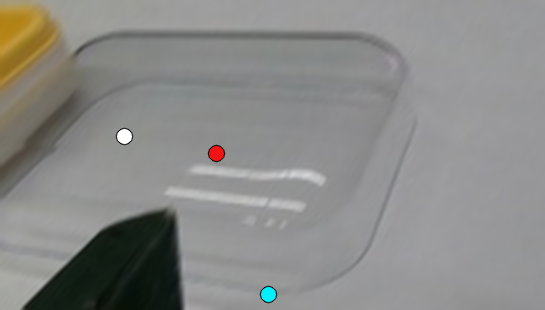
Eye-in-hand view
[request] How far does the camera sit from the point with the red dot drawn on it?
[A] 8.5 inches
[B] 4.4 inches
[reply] A
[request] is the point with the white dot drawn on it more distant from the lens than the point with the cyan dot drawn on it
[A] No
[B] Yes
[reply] B
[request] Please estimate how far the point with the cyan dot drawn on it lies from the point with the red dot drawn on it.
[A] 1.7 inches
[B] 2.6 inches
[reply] B
